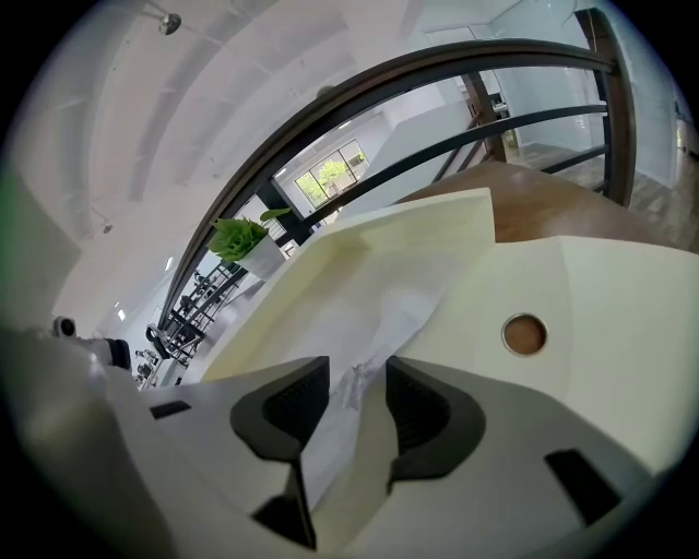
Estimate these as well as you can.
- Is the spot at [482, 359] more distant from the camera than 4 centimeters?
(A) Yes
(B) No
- A
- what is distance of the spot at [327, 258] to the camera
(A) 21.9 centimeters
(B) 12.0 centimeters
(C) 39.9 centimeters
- A
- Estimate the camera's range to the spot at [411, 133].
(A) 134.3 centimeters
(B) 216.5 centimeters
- A
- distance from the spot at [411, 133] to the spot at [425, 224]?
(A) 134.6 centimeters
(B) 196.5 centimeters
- B
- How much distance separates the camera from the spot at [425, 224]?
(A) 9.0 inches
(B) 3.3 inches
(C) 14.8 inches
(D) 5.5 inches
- D
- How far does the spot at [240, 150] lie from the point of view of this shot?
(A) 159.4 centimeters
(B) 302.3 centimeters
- B
